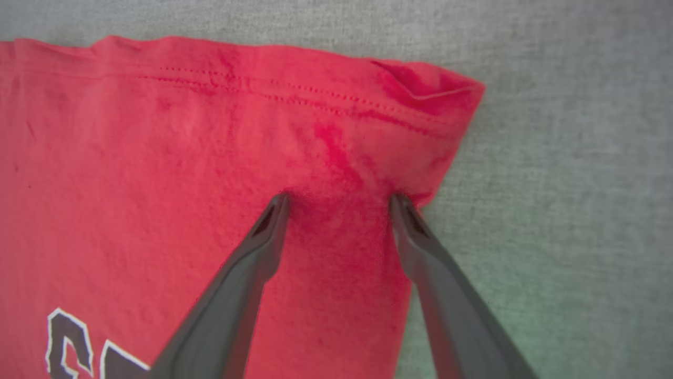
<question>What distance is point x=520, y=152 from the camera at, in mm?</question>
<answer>roughly 85 millimeters</answer>
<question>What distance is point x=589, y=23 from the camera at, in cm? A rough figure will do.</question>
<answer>roughly 7 centimeters</answer>
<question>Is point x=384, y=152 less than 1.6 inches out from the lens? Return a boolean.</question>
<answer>false</answer>
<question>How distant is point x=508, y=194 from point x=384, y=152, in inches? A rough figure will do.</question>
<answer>roughly 2 inches</answer>
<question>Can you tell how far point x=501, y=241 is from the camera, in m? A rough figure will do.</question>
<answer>roughly 0.09 meters</answer>
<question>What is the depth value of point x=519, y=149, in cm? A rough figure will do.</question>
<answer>roughly 9 centimeters</answer>
